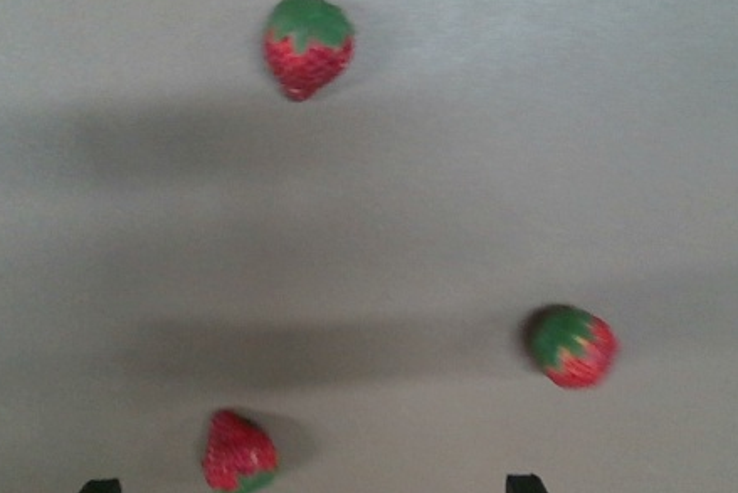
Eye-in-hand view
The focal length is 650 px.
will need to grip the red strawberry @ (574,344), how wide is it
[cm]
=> 3.3
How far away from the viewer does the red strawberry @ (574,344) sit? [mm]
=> 252
